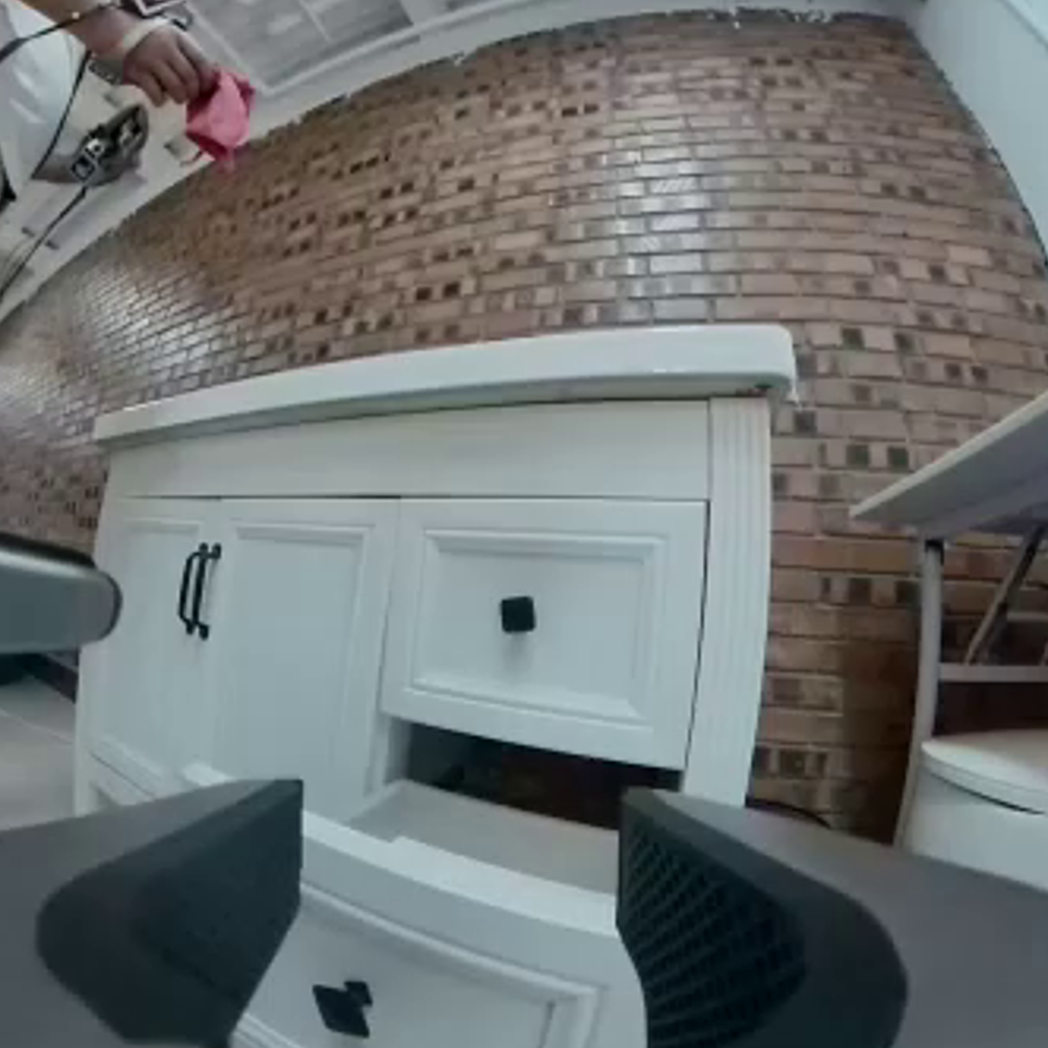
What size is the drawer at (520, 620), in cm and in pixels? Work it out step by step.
True span ≈ 28.1 cm
Edge pixels: (391, 610), (700, 636)
Span in pixels = sqrt((700 - 391)^2 + (636 - 610)^2) = 310 px
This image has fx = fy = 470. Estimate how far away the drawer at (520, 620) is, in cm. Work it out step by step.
Distance = focal length * true span / span in pixels = 470 * 28.1 / 310 = 42.6 cm
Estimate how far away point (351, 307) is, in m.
1.208
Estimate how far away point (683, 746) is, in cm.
34.4
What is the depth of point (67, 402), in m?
2.054
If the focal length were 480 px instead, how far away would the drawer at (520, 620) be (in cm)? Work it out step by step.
Distance = focal length * true span / span in pixels = 480 * 28.1 / 310 = 43.5 cm
